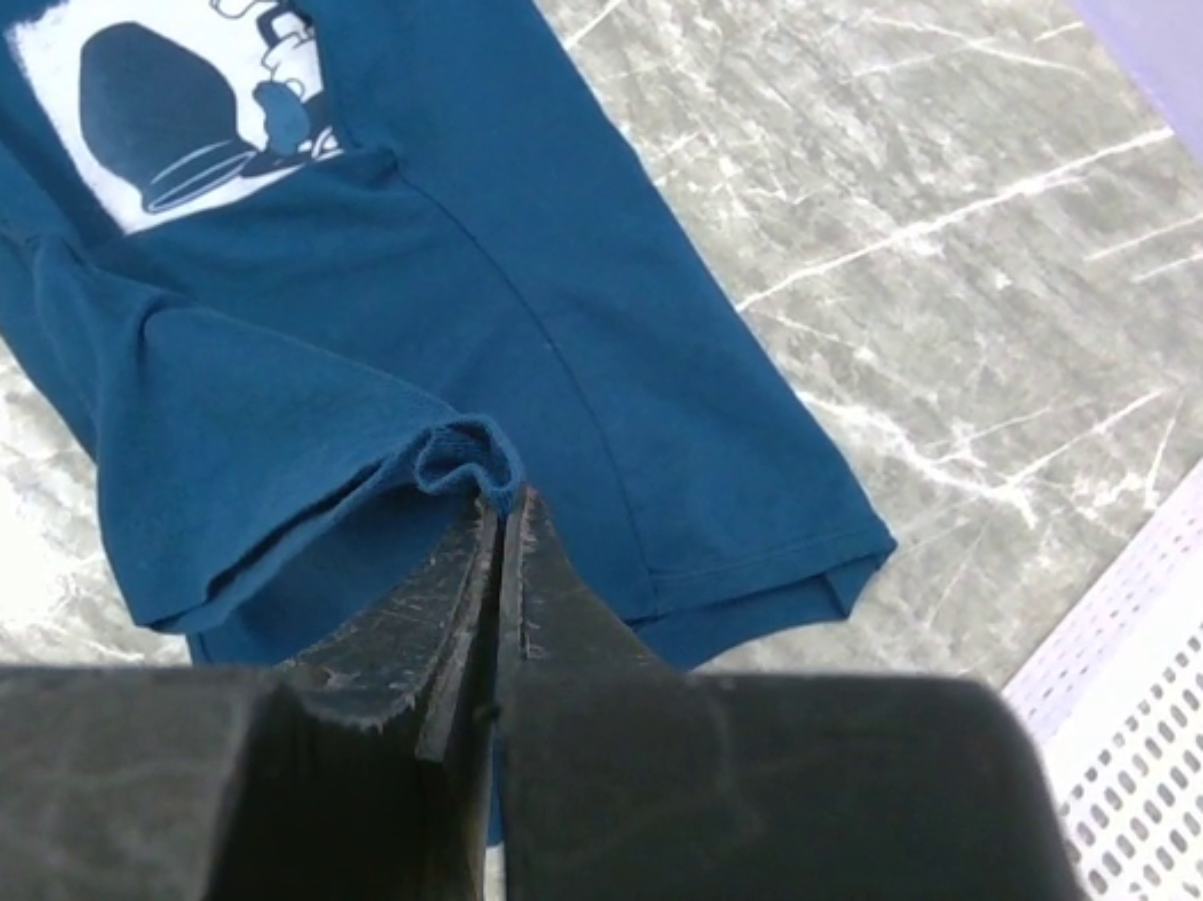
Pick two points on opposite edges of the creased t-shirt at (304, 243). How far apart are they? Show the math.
Real span ~ 24.0 cm
Edges: (48, 396), (580, 80)
Apparent span = sqrt((580 - 48)**2 + (396 - 80)**2) = 619 px
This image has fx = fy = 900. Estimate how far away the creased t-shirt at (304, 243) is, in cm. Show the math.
Distance from the camera = focal length * real span / apparent span = 900 * 24.0 / 619 = 34.9 cm
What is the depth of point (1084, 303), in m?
0.410
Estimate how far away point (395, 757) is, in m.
0.047
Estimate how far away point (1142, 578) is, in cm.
38.8
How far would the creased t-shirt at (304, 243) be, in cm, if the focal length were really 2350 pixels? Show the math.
Distance from the camera = focal length * real span / apparent span = 2350 * 24.0 / 619 = 91.1 cm
